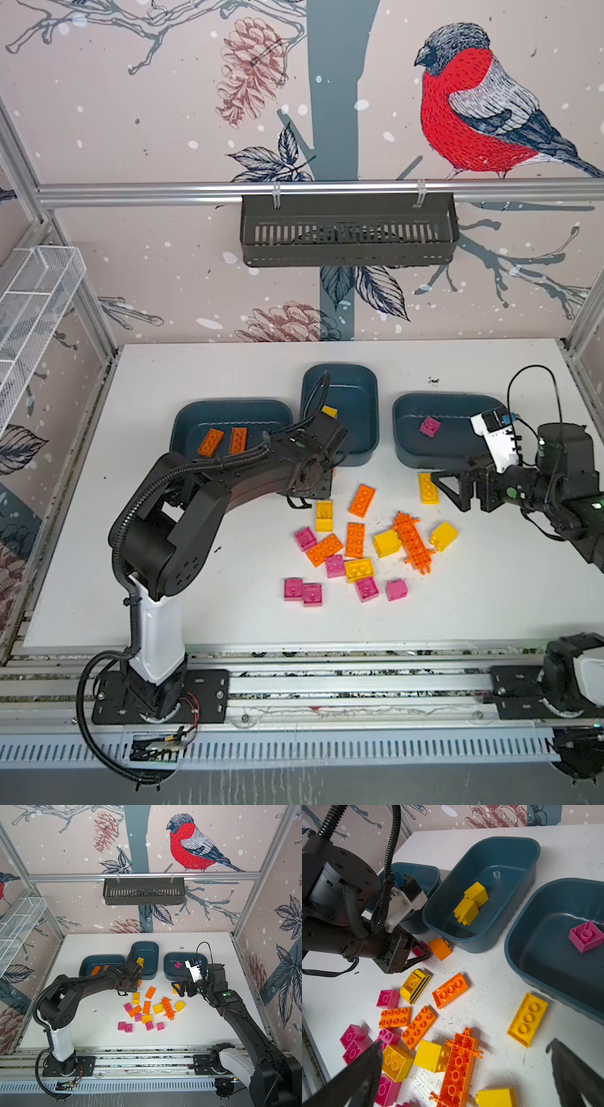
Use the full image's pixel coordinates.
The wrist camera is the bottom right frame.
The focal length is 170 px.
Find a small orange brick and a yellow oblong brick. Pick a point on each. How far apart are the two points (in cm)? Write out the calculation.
Small orange brick: pixel (440, 948), depth ≈ 33.3 cm
Yellow oblong brick: pixel (527, 1019), depth ≈ 23.8 cm
Difference in the image plane ≈ 16.7 cm
Depth difference = 33.3 - 23.8 = 9.5 cm
Distance = sqrt(difference in the image plane^2 + depth difference^2) = sqrt(16.7^2 + 9.5^2) = 19.2 cm
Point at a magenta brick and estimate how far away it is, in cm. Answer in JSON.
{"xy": [587, 936], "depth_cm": 25.6}
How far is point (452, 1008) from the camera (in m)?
0.299
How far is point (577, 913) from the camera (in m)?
0.280
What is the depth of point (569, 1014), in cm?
23.2
